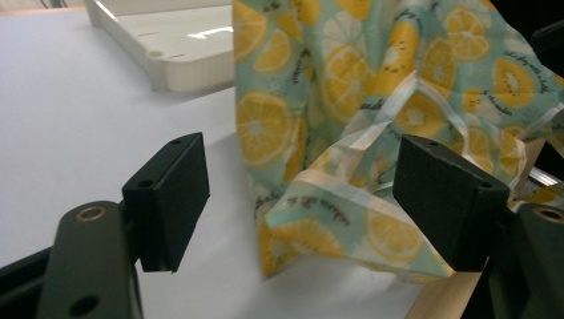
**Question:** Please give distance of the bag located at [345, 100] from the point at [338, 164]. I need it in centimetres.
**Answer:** 4.8 centimetres

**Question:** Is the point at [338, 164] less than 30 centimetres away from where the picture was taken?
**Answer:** yep

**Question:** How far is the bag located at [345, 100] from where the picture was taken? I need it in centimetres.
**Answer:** 18.1 centimetres

